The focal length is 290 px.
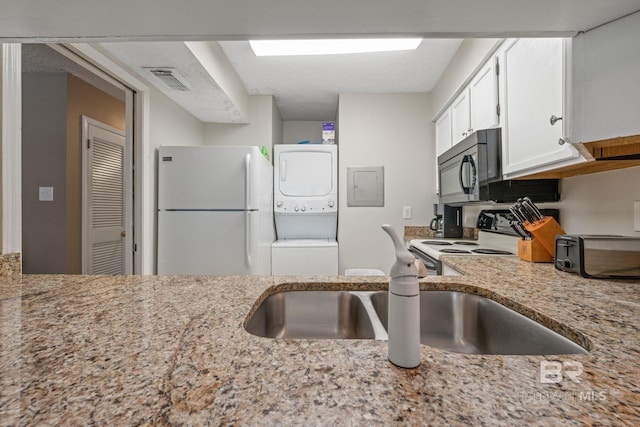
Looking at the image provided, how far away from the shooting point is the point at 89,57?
1739 mm

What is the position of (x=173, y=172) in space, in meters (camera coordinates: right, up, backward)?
(-1.16, 0.32, -2.32)

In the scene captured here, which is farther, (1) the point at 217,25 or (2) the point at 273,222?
(2) the point at 273,222

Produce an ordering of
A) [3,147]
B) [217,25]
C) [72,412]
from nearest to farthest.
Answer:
1. [72,412]
2. [217,25]
3. [3,147]

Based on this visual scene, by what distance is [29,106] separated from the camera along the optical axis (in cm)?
294

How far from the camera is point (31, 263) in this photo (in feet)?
9.48

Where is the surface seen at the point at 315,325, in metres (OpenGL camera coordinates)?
(-0.02, -0.39, -1.02)

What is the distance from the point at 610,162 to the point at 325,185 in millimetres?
2401

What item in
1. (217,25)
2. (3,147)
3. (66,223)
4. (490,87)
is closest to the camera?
(217,25)

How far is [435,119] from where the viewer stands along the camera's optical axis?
305cm

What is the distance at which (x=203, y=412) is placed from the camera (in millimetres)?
367

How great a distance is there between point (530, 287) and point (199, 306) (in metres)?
1.05

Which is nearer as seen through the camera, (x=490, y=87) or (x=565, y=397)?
(x=565, y=397)

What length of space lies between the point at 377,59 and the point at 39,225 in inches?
142

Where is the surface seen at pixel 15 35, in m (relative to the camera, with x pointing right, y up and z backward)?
(-0.85, 0.50, -0.82)

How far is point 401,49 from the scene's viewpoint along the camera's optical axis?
2369 mm

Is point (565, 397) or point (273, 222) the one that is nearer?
point (565, 397)

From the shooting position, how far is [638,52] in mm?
701

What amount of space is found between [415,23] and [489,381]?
2.67ft

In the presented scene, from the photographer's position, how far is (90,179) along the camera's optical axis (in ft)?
10.2

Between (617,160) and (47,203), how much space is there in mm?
4201

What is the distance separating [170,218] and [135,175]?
0.40m

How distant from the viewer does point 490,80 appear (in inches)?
72.5
